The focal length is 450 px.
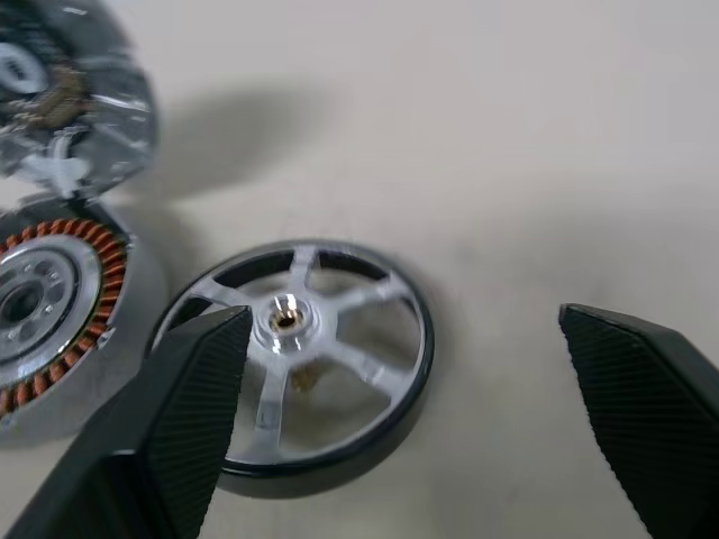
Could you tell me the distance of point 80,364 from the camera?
0.431ft

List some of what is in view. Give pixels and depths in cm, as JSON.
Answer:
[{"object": "rotor", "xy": [301, 365], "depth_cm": 12.1}]

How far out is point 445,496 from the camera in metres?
0.108

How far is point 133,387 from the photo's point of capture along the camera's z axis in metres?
0.064

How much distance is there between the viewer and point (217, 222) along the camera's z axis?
0.609ft

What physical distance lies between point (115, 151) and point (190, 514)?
13.5cm

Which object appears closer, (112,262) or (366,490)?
(366,490)

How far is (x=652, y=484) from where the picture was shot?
0.070 meters

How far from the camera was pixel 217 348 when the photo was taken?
0.079m

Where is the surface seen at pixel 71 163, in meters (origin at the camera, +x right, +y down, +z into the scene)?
(-0.106, -0.040, 0.161)

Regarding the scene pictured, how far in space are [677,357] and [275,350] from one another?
91 millimetres

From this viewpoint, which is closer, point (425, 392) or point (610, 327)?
point (610, 327)

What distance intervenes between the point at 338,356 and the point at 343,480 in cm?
3.1

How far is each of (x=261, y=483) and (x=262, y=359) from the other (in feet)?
0.103

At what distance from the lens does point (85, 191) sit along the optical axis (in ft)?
0.551

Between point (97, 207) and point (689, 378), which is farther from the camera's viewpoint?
point (97, 207)

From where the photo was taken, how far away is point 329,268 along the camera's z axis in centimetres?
15.2

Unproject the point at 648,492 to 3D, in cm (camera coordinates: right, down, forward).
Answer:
(4.7, 3.6, 7.1)
